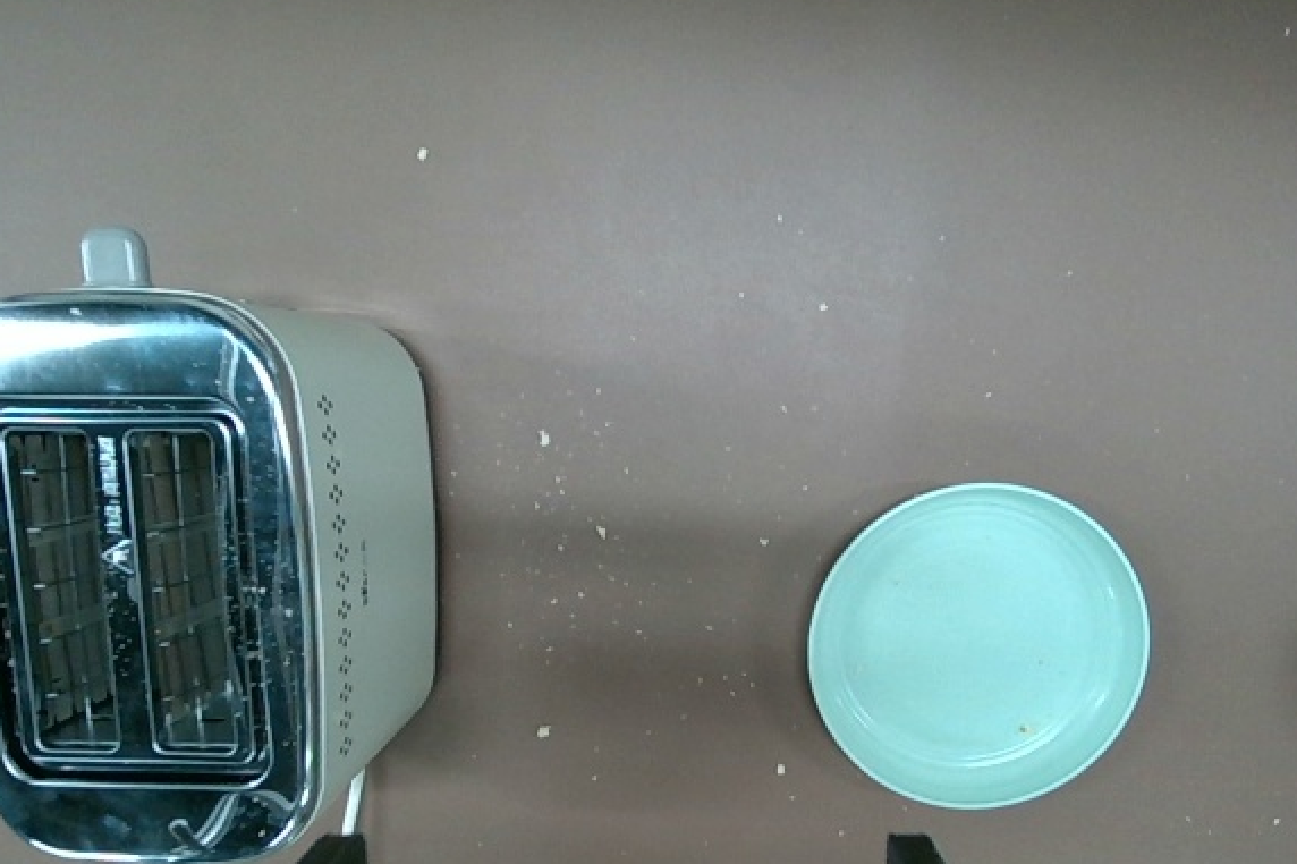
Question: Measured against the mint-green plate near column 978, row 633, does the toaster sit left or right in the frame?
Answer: left

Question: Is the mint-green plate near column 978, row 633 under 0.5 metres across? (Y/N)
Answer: Y

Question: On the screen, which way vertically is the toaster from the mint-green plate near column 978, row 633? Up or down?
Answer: up

